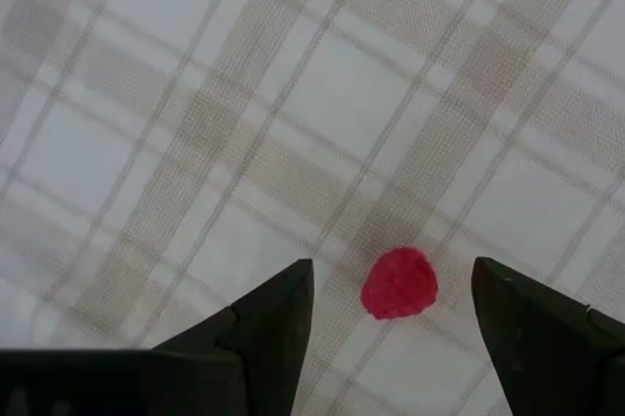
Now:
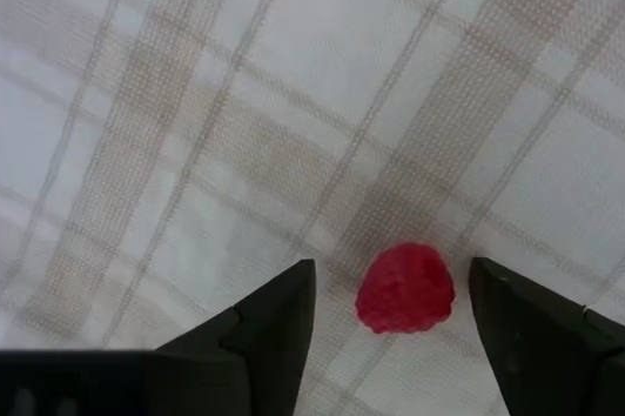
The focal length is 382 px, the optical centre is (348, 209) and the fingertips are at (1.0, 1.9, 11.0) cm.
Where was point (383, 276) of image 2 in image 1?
[384, 272]
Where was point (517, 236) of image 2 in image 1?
[483, 244]
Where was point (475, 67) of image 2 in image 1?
[449, 121]
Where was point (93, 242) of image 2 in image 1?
[141, 250]
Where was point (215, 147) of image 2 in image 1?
[253, 174]
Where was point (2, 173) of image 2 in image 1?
[71, 192]
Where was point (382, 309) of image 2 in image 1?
[382, 300]
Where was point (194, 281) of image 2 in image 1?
[226, 283]
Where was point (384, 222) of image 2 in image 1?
[383, 233]
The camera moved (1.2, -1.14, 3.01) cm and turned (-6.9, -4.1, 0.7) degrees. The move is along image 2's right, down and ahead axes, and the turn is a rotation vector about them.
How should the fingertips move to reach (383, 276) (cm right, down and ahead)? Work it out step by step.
In image 1: (384, 272)
Lens distortion: small
Corrected for the turn = (384, 272) rotated by (6.9, 4.1, -0.7) degrees = (412, 225)
Shift in y = 225 - 276 = -51 px
Pixels from centre = 225 - 209 = 16 px
Depth = (focal length * move down - pixels from centre * move ahead) / shift = (382 * (-1.14) - 16 * 3.01) / (-51) = (-435.48 - 48.16) / (-51) = -483.64 / (-51) = 9.5 cm
Right of the camera = (x - centre x) * depth / focal length = (383 - 348) * 9.5 / 382 = 0.9 cm
Down from the camera = (y - centre y) * depth / focal length = (276 - 209) * 9.5 / 382 = 1.7 cm
Offset = (right, down, depth) - fingertips = (0.9, 1.7, 9.5) - (1.0, 1.9, 11.0) = (-0.1, -0.2, -1.5) cm
Is that point where the fingertips would close? yes
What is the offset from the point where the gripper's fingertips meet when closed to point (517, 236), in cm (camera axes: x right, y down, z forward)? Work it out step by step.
In image 1: (483, 244)
Lens distortion: small
Corrected for the turn = (483, 244) rotated by (6.9, 4.1, -0.7) degrees = (514, 196)
Shift in y = 196 - 236 = -40 px
Pixels from centre = 196 - 209 = -13 px
Depth = (focal length * move down - pixels from centre * move ahead) / shift = (382 * (-1.14) - (-13) * 3.01) / (-40) = (-435.48 - (-39.13)) / (-40) = -396.35 / (-40) = 9.9 cm
Right of the camera = (x - centre x) * depth / focal length = (517 - 348) * 9.9 / 382 = 4.4 cm
Down from the camera = (y - centre y) * depth / focal length = (236 - 209) * 9.9 / 382 = 0.7 cm
Offset = (right, down, depth) - fingertips = (4.4, 0.7, 9.9) - (1.0, 1.9, 11.0) = (3.4, -1.2, -1.1) cm
Is that point where the fingertips would close? maybe
